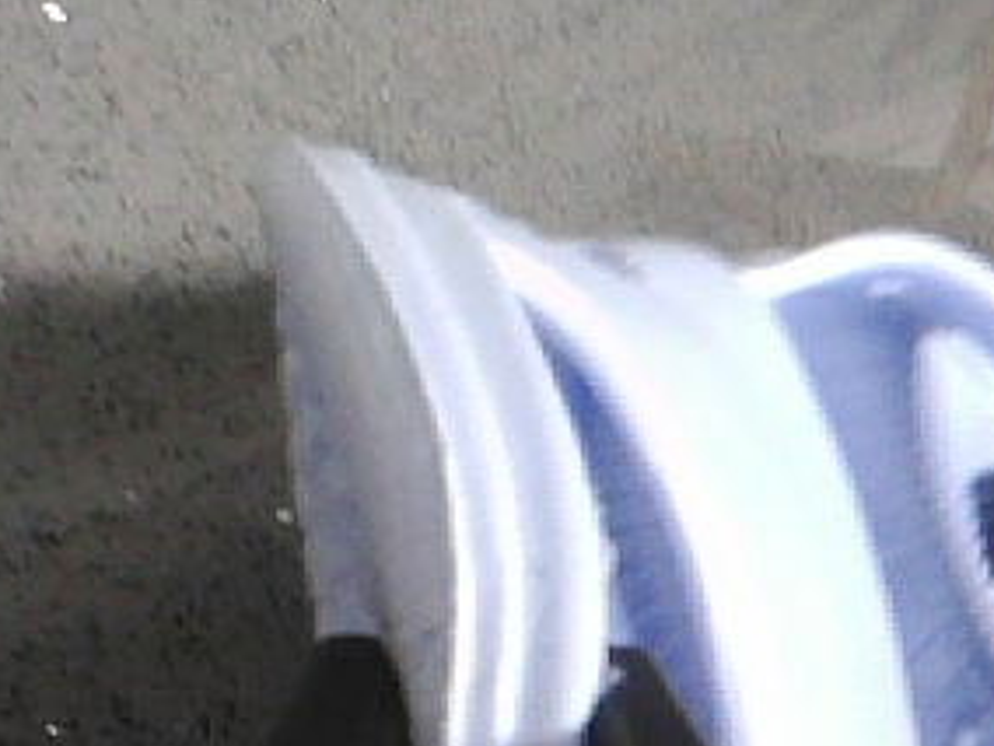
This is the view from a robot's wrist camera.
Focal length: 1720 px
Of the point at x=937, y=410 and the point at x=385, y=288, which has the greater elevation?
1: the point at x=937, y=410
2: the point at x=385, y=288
2
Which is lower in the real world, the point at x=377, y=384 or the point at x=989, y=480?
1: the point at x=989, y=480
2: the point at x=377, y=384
1
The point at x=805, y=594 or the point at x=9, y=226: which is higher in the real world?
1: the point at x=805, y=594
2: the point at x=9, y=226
1
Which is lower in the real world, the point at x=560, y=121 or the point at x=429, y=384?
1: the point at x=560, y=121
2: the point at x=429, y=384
1
